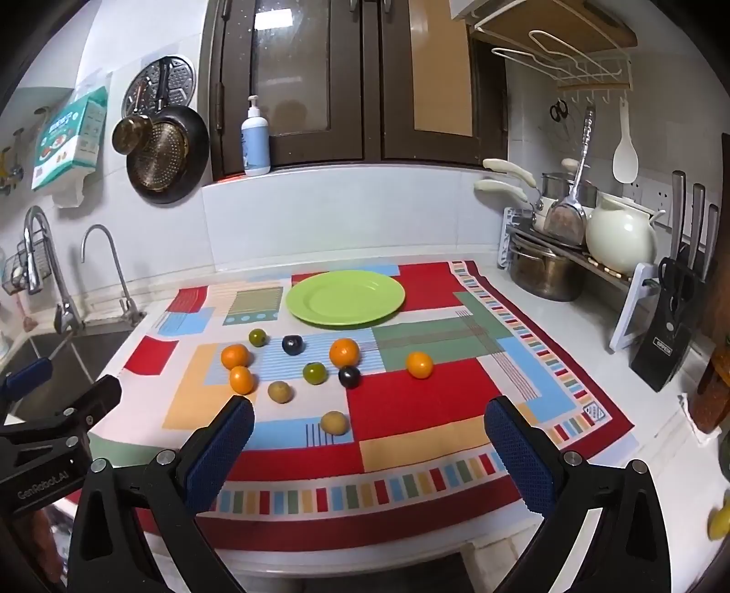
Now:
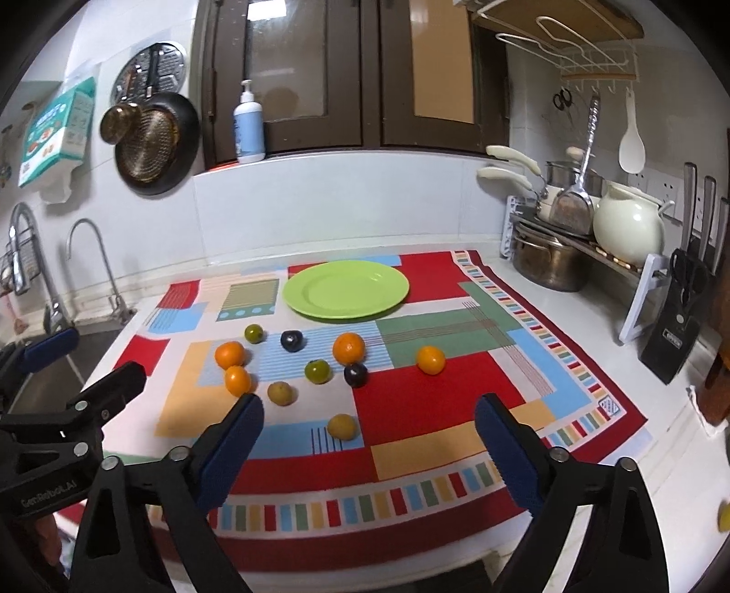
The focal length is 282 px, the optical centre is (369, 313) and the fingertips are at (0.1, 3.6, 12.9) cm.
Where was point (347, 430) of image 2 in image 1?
[338, 426]
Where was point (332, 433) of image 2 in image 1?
[325, 429]
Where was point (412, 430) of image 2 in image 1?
[399, 428]
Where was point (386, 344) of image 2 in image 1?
[380, 349]
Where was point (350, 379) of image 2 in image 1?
[344, 381]
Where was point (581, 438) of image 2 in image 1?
[563, 441]
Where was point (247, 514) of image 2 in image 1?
[244, 499]
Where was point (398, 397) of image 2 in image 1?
[388, 398]
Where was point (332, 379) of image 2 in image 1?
[327, 381]
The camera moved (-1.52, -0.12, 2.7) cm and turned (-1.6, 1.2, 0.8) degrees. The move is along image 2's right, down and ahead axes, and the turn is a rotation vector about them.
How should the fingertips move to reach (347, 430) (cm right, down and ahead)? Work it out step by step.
Same point in image 1: (338, 426)
Lens distortion: too large to triangulate
Estimated depth ≈ 23.8 cm
Right of the camera ≈ -2.0 cm
Down from the camera ≈ 10.6 cm
Offset = (right, down, depth) − fingertips = (-2.0, 10.6, 23.8) − (0.1, 3.6, 12.9) = (-2.1, 7.0, 10.9) cm
Would closing now pinch that exact spot? no
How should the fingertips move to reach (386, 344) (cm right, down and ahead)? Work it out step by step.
Same point in image 1: (380, 349)
Lens distortion: too large to triangulate
Estimated depth ≈ 37.3 cm
Right of the camera = (x − centre x) × depth / focal length = (386 − 369) × 37.3 / 282 = 2.2 cm
Down from the camera = (y − centre y) × depth / focal length = (344 − 313) × 37.3 / 282 = 4.1 cm
Offset = (right, down, depth) − fingertips = (2.2, 4.1, 37.3) − (0.1, 3.6, 12.9) = (2.1, 0.5, 24.4) cm
Would closing now pinch that exact spot? no
